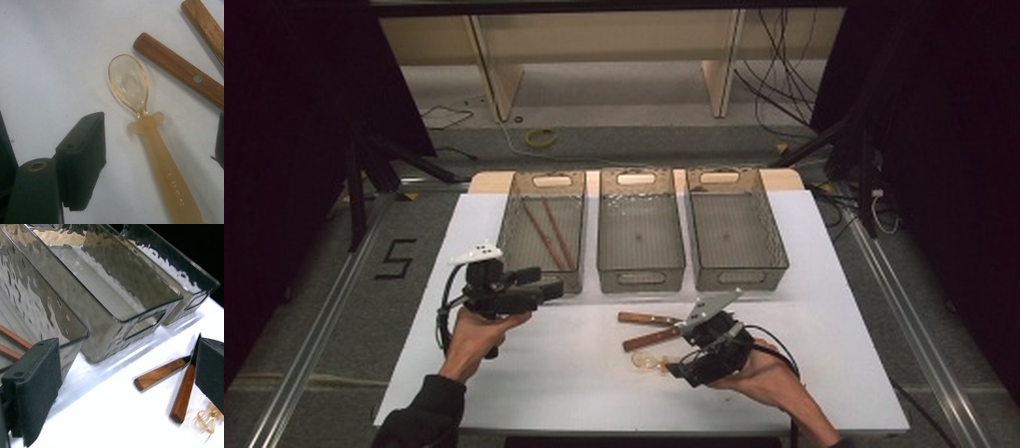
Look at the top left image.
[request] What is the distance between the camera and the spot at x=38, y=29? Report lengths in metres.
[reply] 0.208 metres or so.
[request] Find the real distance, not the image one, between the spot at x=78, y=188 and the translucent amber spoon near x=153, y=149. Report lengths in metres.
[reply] My estimate is 0.073 metres.
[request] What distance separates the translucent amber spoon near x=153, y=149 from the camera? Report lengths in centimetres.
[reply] Depth: 13.3 centimetres.
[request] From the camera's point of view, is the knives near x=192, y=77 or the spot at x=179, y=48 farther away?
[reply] Looks like the spot at x=179, y=48.
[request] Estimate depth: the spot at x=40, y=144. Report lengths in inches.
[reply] Roughly 6.6 inches from the viewpoint.
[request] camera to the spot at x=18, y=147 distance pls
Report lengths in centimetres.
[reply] Approximately 17.1 centimetres.
